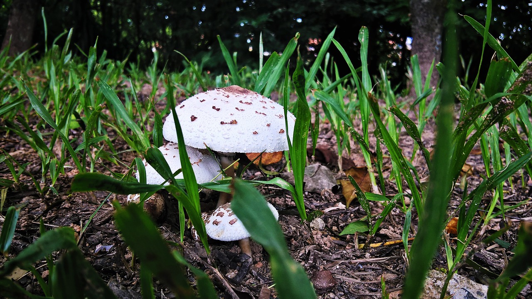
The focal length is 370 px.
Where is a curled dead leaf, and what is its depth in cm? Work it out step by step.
Pixel: (265, 158)
Endpoints: (248, 158), (282, 157)
Apparent size = sqrt((282 - 248)^2 + (158 - 157)^2) = 34 px
Physical size ≈ 4.2 cm
Depth = focal length * physical size / apparent size = 370 * 4.2 / 34 = 45.7 cm
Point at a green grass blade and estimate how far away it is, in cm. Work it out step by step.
Pixel: (437, 176)
Endpoints: (417, 295), (451, 2)
Apparent size = sqrt((451 - 417)^2 + (295 - 2)^2) = 295 px
Physical size ≈ 11.9 cm
Depth = focal length * physical size / apparent size = 370 * 11.9 / 295 = 14.9 cm
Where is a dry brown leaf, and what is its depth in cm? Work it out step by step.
Pixel: (359, 180)
Endpoints: (345, 204), (366, 167)
Apparent size = sqrt((366 - 345)^2 + (204 - 167)^2) = 43 px
Physical size ≈ 4.8 cm
Depth = focal length * physical size / apparent size = 370 * 4.8 / 43 = 41.3 cm
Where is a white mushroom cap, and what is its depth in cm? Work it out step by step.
Pixel: (232, 121)
Endpoints: (167, 118), (292, 125)
Apparent size = sqrt((292 - 167)^2 + (125 - 118)^2) = 125 px
Physical size ≈ 11.0 cm
Depth = focal length * physical size / apparent size = 370 * 11.0 / 125 = 32.6 cm
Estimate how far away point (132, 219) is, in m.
0.164
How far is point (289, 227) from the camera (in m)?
0.337
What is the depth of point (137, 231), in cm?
16.5
